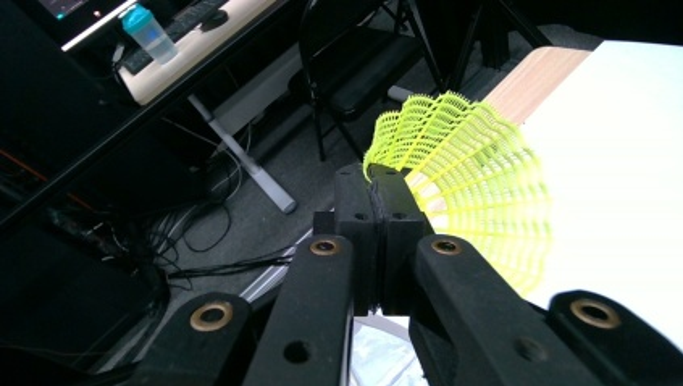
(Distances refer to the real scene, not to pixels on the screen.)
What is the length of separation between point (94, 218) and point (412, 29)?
1568 millimetres

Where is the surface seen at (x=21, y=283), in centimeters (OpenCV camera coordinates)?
(-101.8, 28.8, 110.9)

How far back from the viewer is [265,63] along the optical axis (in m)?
1.68

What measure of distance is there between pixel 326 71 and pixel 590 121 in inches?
37.15

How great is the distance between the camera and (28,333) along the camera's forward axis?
1139mm

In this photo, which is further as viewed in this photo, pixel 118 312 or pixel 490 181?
pixel 118 312

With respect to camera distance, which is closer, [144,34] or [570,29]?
[144,34]

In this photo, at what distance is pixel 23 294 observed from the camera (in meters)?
1.11

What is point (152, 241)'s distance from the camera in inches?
71.88

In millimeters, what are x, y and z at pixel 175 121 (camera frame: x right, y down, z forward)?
(-768, -328, 1615)

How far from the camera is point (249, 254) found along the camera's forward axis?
148.0 cm

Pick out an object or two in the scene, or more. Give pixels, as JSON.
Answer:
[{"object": "shuttlecock", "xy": [475, 180]}]

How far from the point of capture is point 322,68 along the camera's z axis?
1275mm

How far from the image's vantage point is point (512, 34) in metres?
1.52

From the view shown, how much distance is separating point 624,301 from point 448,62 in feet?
4.47

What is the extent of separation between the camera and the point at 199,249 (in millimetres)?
1631

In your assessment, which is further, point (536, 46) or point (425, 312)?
point (536, 46)

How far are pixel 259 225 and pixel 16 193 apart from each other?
986 millimetres
